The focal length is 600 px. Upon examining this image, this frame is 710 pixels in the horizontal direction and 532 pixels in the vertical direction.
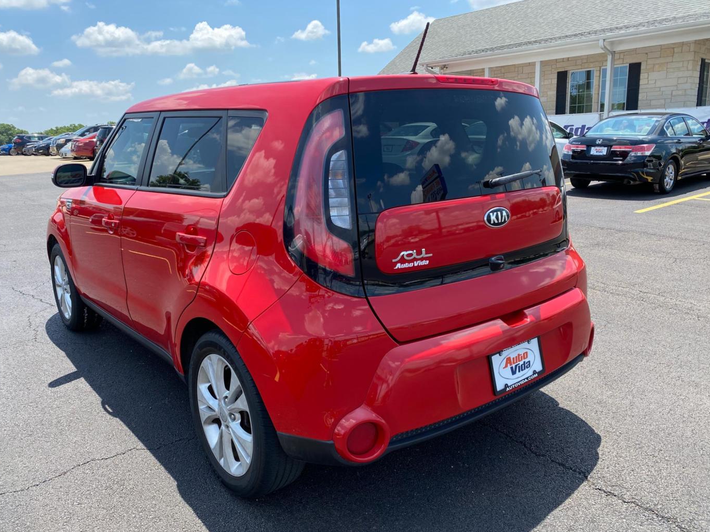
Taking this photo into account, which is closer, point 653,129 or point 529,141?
point 529,141

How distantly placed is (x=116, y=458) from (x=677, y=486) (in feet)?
8.65

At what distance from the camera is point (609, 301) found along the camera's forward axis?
16.9 ft

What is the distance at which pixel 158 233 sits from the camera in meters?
3.06

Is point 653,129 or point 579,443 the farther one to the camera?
point 653,129

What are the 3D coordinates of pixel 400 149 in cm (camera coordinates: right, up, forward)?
(18, 46, 235)

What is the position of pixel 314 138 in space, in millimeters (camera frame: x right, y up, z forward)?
(-157, 493, 2300)

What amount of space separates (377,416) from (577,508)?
3.34ft

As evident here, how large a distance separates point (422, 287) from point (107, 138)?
285 centimetres

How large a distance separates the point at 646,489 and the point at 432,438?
3.51 ft

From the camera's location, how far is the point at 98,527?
2.46 metres

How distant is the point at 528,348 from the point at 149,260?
6.50 ft

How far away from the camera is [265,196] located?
2.42 m

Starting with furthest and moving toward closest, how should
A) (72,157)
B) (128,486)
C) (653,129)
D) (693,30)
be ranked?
1. (72,157)
2. (693,30)
3. (653,129)
4. (128,486)

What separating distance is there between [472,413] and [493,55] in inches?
860

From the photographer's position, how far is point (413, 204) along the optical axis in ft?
7.60

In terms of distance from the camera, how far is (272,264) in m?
2.33

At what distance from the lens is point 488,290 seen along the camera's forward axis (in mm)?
2518

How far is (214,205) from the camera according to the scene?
2714 mm

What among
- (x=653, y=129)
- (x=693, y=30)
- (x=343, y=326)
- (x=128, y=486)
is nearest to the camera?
(x=343, y=326)

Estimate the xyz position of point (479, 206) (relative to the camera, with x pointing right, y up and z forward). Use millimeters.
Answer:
(523, 251, 2501)

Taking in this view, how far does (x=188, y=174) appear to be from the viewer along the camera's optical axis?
3036mm
